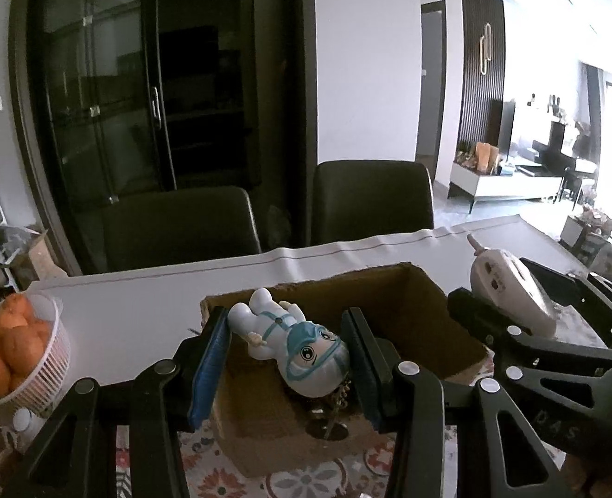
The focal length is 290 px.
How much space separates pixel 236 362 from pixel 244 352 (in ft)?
0.072

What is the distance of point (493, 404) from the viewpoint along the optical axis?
0.188ft

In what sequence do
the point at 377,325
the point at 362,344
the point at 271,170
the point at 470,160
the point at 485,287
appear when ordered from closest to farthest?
the point at 362,344
the point at 485,287
the point at 377,325
the point at 271,170
the point at 470,160

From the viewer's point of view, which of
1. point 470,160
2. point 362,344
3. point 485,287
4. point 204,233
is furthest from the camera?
point 470,160

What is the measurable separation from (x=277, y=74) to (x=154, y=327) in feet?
4.512

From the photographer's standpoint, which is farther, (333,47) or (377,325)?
(333,47)

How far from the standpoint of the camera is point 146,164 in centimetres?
125.6

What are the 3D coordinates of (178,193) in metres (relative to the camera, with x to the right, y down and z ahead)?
(-0.285, -0.124, 0.587)

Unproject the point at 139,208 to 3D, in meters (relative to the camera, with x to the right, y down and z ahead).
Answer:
(-0.374, -0.090, 0.561)

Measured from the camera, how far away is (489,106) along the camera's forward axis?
225.5 centimetres

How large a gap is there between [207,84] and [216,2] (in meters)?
0.459

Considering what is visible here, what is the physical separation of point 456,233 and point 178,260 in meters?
0.684

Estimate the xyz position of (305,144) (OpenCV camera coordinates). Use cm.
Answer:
(0.3, -50.9, 132.6)

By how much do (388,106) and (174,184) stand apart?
1.200 meters

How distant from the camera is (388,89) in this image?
126.2cm

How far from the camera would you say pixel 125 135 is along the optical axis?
1134 millimetres

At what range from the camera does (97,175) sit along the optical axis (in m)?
1.191

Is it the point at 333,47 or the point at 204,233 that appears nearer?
the point at 204,233

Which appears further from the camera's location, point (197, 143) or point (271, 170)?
point (271, 170)

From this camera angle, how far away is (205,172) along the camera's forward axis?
143.9cm

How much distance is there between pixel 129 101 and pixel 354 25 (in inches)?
45.27

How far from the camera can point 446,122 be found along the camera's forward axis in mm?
2498

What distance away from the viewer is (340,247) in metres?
0.611
